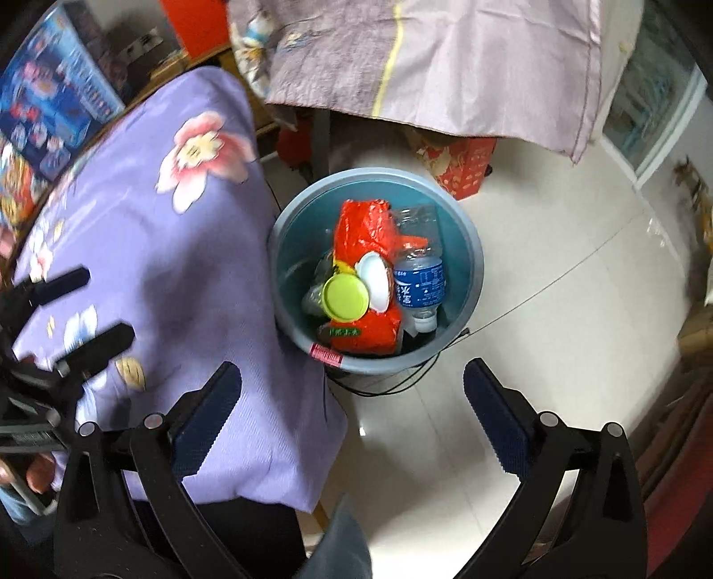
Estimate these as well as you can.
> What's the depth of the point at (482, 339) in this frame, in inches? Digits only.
25.2
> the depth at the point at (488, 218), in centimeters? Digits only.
75.5
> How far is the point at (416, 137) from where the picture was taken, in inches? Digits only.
30.3
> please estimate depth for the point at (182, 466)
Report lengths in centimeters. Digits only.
5.5
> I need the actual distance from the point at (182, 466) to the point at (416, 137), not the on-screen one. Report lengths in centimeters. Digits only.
92.4
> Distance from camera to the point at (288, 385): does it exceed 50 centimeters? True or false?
False
